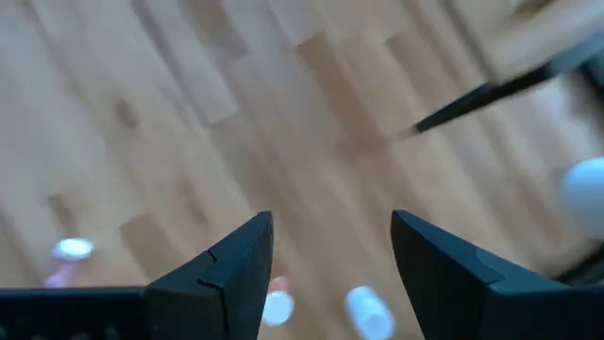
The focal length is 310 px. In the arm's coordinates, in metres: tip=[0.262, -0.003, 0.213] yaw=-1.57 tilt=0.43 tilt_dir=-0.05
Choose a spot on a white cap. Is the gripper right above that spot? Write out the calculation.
White cap: pixel (372, 317)
Going straight down, the gripper lands at: (311, 202)
Gap right in the picture ~ 0.051 m
Gap up in the picture ~ -0.100 m
Picture right, in the arm's axes = (cos(yaw), sin(yaw)) = (cos(-1.57), sin(-1.57)) = (0.001, -1.000)
Picture up, in the arm's axes = (-sin(yaw), cos(yaw)) = (1.000, 0.001)
Move = gap right * picture right + gap up * picture up = 0.051 * (0.001, -1.000) + (-0.100) * (1.000, 0.001) = (-0.100, -0.051) m
Goal = tip + move = (0.262, -0.003) + (-0.100, -0.051) = (0.162, -0.054) m
Distance to move = sqrt((-0.100)**2 + (-0.051)**2) = 0.112 m
Lined up (within 0.02 m)? 0.112 >= 0.02, so no
